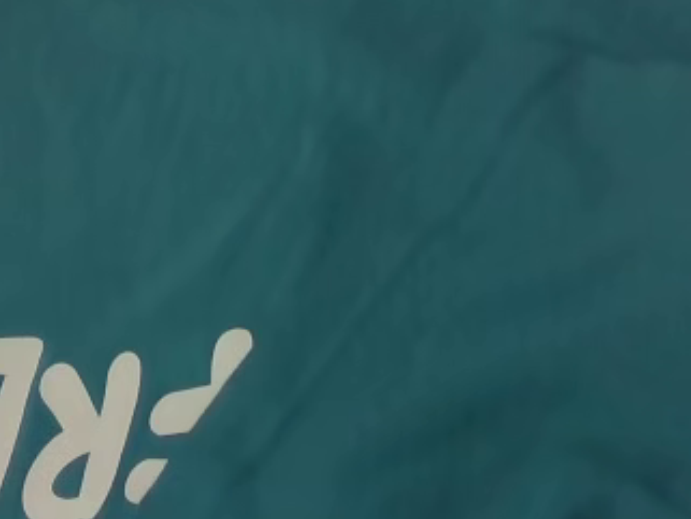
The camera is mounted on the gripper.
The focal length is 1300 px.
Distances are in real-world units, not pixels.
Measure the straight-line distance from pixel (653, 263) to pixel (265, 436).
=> 9.9 cm
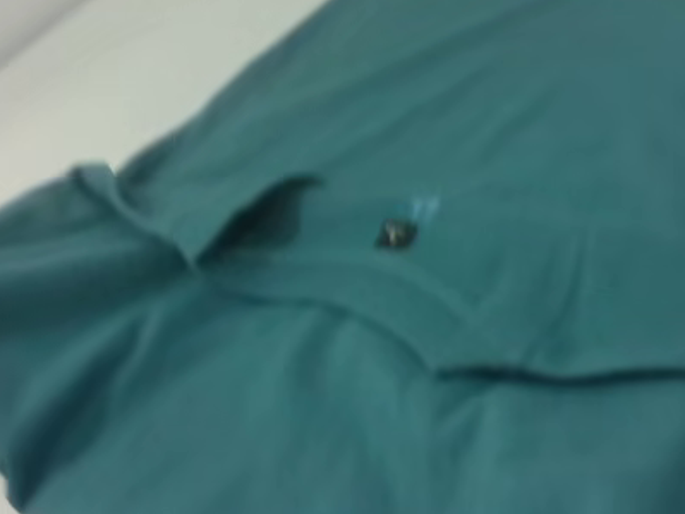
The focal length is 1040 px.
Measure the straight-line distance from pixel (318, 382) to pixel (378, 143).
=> 15.7 cm
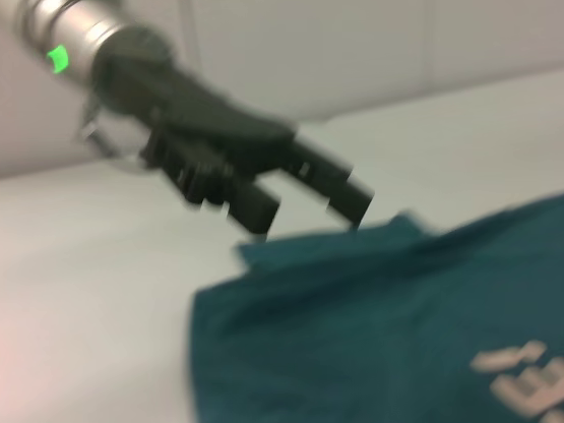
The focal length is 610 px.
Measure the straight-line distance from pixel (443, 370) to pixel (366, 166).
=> 40.7 cm
